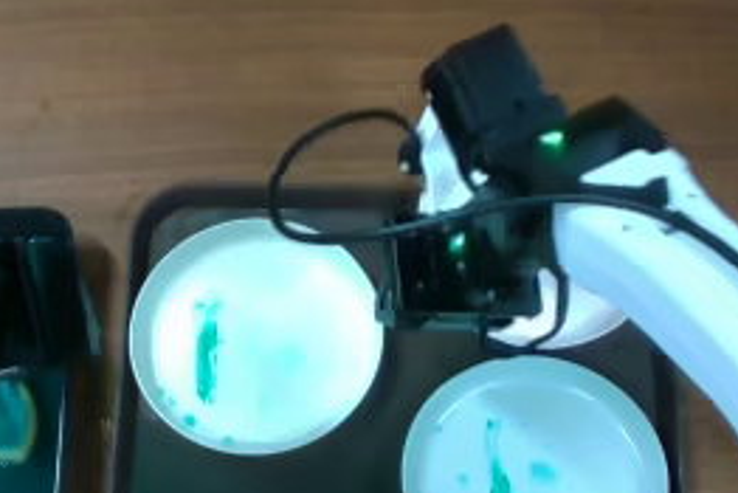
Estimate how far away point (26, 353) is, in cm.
65.6
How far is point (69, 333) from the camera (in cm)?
67.5
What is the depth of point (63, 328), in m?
0.68
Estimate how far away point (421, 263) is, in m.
0.79
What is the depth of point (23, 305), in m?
0.66
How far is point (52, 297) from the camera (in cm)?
67.7
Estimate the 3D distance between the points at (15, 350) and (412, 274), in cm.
25.0
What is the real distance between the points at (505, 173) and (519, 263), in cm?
9.7
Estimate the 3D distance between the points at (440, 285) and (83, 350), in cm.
23.2
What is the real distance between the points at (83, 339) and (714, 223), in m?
0.32
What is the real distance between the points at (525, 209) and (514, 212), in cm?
0.6
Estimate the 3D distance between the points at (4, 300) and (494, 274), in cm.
27.8
